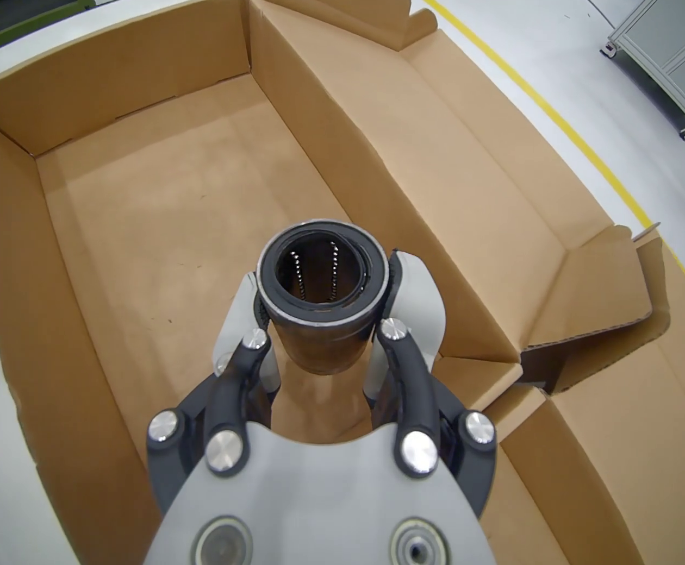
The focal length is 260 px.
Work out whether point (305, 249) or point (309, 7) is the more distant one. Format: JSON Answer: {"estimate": "point (309, 7)"}
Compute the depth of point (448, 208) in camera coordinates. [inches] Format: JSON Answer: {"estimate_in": 6.3}
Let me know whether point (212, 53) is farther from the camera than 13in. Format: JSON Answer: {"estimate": false}
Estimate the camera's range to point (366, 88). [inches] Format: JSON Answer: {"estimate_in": 7.3}
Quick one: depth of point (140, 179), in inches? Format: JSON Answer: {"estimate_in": 7.6}
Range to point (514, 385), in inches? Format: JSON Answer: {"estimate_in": 5.3}
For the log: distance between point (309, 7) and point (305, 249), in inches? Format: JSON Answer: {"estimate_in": 9.5}
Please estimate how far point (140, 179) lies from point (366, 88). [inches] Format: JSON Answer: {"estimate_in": 7.5}
